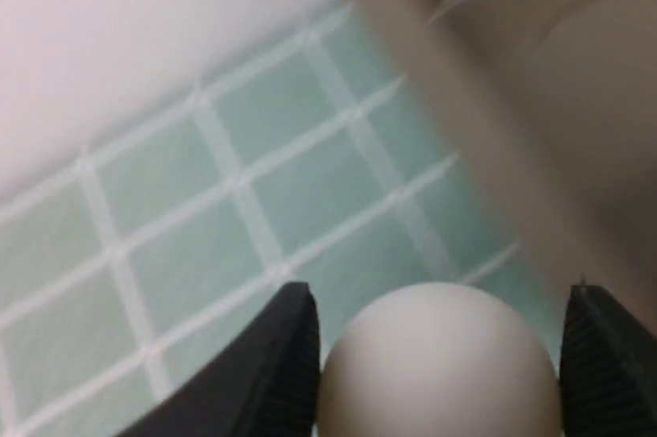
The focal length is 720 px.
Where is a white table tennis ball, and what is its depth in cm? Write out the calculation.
Location: (439, 368)
Edges: (326, 360), (550, 360)
Size in the image = 550 - 326 = 224 px
True size ~ 3.4 cm
Depth = focal length * true size / size in the image = 720 * 3.4 / 224 = 10.9 cm
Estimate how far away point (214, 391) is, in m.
0.08
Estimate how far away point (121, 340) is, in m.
0.23
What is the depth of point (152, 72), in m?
0.27
